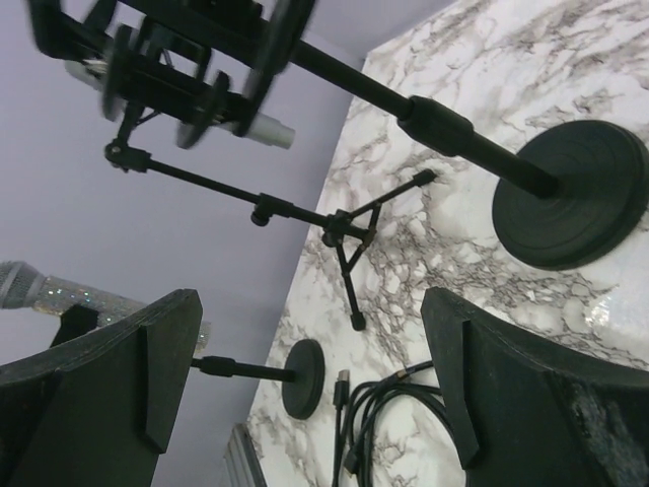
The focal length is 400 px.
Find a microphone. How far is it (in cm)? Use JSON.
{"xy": [25, 288], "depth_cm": 39.6}
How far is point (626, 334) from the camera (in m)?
0.230
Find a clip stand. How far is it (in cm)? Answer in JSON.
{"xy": [339, 225], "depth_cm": 46.6}
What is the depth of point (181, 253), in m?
0.675
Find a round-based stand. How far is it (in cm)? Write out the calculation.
Position in the image: (564, 230)
Opposite edges: (528, 263), (618, 126)
Size in the image = √((618 − 528)² + (263 − 126)²) = 164 px
Physical size ≈ 10.6 cm
Distance from the camera = focal length × physical size ÷ size in the image = 400 × 10.6 ÷ 164 = 25.9 cm
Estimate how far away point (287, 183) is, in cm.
72.7
